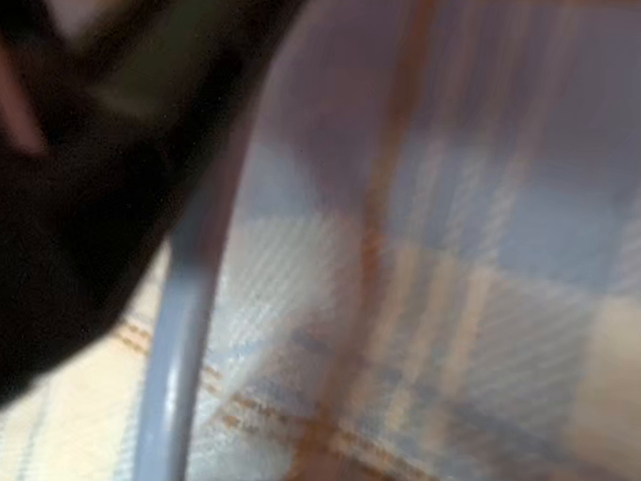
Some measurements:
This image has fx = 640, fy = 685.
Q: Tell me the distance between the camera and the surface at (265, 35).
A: Approx. 64 millimetres
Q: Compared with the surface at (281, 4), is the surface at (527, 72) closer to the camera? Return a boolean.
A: False
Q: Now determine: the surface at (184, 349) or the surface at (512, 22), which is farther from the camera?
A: The surface at (512, 22)
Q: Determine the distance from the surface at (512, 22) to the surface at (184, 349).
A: Approx. 79 millimetres
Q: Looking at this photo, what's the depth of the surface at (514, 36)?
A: Approx. 116 millimetres
